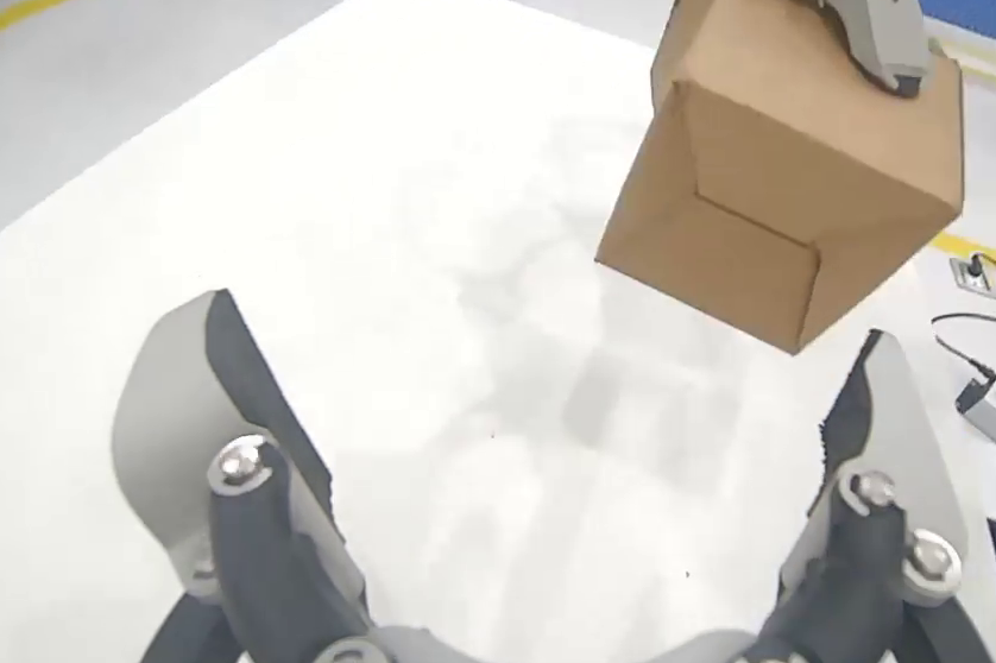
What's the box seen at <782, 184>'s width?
Around 8.1 cm
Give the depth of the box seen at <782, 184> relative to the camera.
Around 15.4 cm
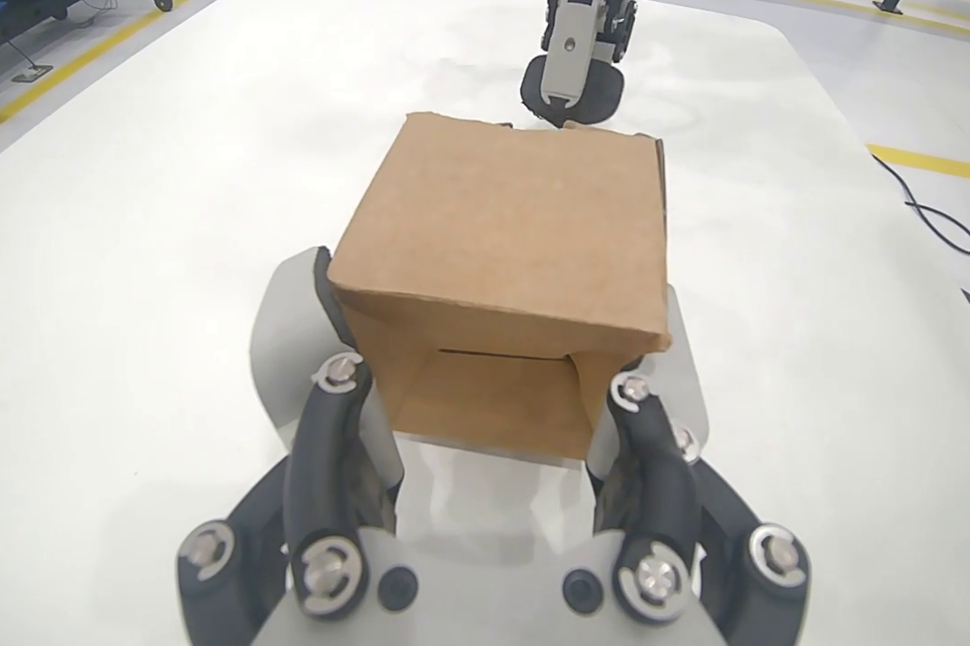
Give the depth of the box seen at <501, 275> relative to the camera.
Around 10.7 cm
